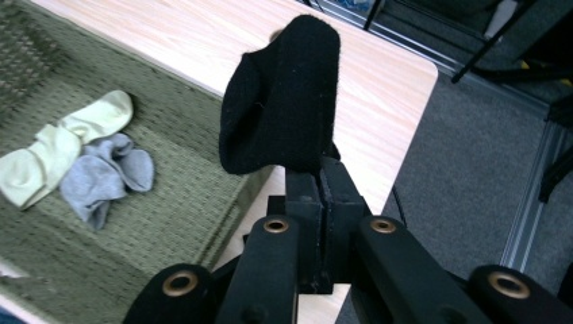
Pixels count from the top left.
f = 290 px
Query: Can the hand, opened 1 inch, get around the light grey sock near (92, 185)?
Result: no
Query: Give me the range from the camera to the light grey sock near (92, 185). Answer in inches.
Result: 14.7 inches
